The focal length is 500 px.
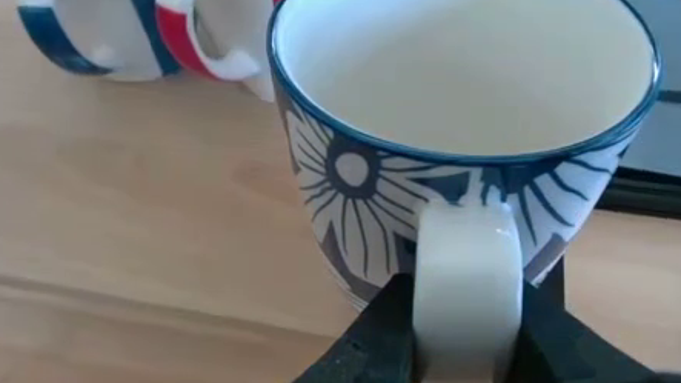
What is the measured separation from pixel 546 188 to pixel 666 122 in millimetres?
1647

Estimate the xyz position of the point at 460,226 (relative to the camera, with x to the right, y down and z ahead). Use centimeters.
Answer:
(2.1, 0.6, 8.5)

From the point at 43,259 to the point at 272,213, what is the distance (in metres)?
0.095

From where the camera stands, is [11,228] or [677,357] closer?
[11,228]

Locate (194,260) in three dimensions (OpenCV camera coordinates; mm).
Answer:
(-59, 29, 212)

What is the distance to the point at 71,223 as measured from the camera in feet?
0.754

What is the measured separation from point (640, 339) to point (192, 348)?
305 millimetres

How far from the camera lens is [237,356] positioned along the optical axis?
340mm

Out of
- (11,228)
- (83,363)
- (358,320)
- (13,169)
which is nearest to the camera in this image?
(358,320)

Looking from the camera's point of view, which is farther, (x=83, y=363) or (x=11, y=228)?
(x=83, y=363)

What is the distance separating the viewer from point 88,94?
0.946 ft

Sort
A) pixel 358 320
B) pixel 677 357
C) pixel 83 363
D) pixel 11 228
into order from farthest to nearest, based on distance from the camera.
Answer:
1. pixel 83 363
2. pixel 677 357
3. pixel 11 228
4. pixel 358 320

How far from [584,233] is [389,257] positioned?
325 millimetres

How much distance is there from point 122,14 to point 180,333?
0.688 ft

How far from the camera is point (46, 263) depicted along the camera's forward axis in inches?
8.60

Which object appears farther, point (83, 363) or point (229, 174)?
point (83, 363)

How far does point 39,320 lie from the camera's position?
0.371m

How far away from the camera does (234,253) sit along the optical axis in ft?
0.697

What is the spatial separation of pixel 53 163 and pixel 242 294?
0.124m

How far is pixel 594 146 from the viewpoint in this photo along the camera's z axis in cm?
9.0

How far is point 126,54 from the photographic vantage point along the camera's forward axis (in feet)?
0.860

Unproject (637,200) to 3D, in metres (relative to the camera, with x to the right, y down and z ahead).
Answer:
(0.241, 0.007, 0.380)

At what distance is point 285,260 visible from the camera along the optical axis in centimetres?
20.8
